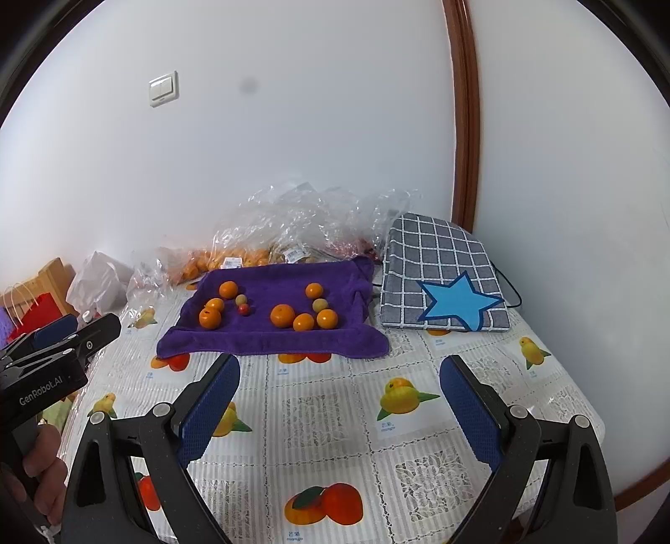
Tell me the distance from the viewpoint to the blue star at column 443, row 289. Approx. 46.4 cm.
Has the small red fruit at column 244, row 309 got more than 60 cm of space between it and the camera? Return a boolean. False
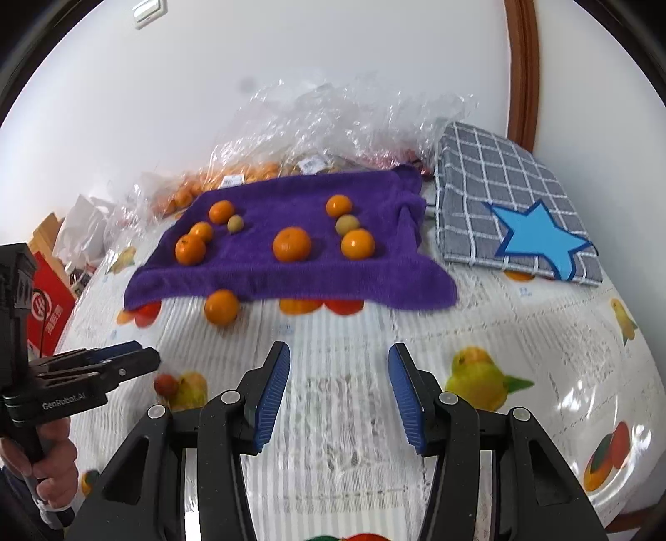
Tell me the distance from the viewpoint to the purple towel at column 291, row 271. Approx. 23.3 cm.
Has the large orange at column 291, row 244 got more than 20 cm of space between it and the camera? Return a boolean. True
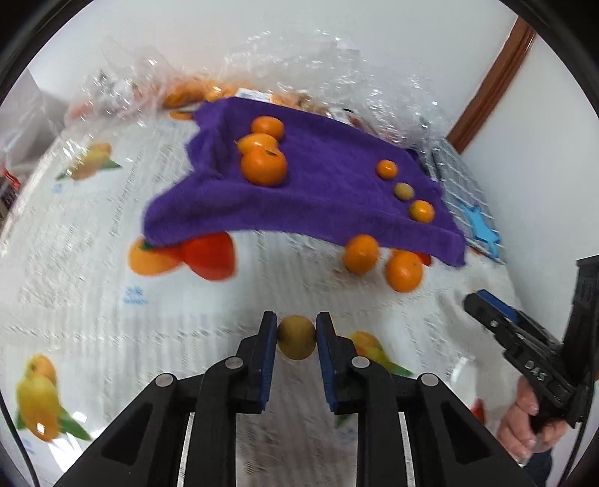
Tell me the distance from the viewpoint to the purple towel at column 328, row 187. Approx. 25.5 cm.
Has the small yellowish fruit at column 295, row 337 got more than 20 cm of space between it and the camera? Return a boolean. False
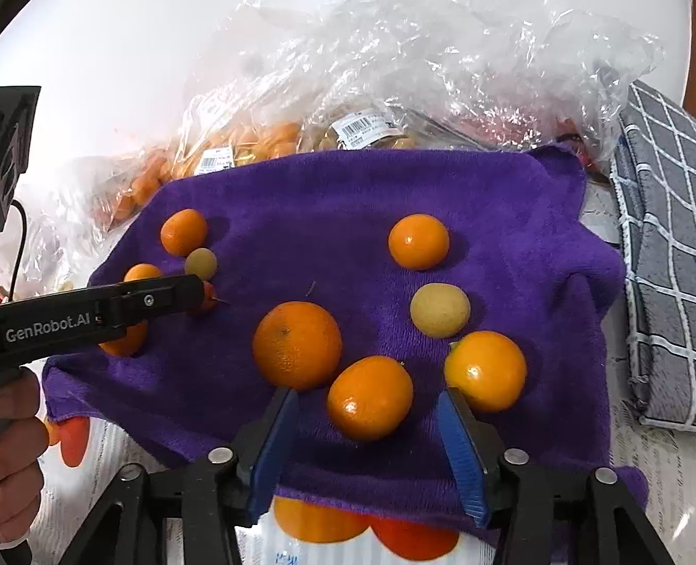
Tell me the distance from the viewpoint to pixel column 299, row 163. Approx. 23.3 cm.
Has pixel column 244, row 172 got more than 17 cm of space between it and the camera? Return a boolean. True
